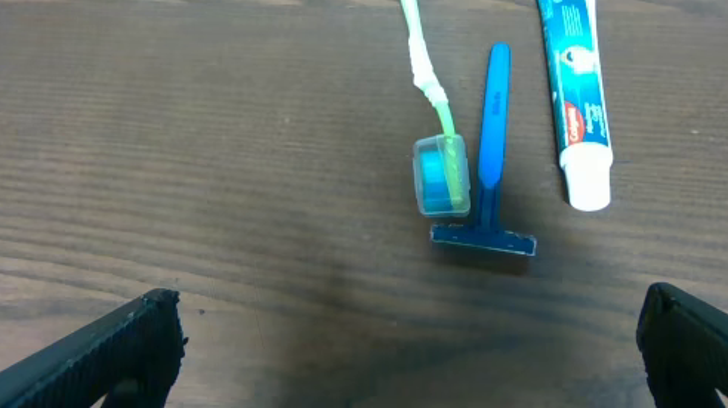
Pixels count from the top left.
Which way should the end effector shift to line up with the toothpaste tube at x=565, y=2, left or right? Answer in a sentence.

Aligning the TCP with the toothpaste tube at x=565, y=2 requires a shift to the right.

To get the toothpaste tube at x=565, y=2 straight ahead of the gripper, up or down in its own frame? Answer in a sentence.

To aim directly at the toothpaste tube at x=565, y=2, the end effector must shift, in its own frame, up.

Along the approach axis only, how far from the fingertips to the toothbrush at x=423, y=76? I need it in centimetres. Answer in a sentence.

Ignoring sideways offset, the toothbrush at x=423, y=76 is ahead of the fingertips along the gripper's pointing direction by 17.0 cm.

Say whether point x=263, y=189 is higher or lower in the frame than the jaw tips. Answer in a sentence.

Point x=263, y=189 is higher in the frame.

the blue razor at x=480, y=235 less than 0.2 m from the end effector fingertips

yes

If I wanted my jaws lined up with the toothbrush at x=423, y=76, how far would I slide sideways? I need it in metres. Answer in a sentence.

Centering the tool tip on the toothbrush at x=423, y=76 calls for a sideways translation of 0.013 m right.

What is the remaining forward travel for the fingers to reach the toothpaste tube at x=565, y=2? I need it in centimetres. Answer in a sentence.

To be level with the toothpaste tube at x=565, y=2, the gripper must still advance 19.3 cm.

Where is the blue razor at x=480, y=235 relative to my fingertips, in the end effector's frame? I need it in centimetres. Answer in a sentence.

Measured from the fingertips in the tool frame, the blue razor at x=480, y=235 lies 3.3 cm right, 4.8 cm down and 8.8 cm forward.

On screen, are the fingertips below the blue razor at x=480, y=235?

Yes.

